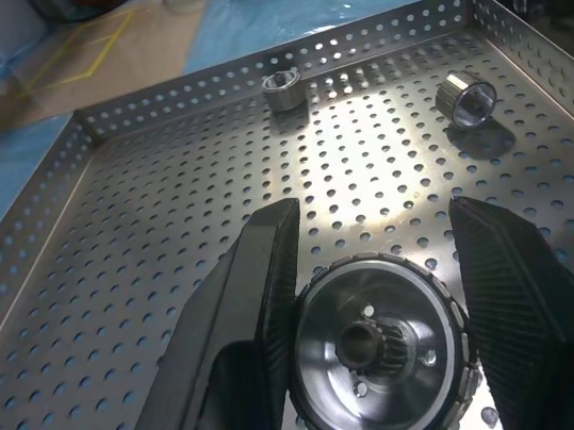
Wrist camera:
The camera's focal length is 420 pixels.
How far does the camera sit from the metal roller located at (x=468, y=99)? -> 27.5 centimetres
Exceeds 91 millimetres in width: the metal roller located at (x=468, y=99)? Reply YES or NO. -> NO
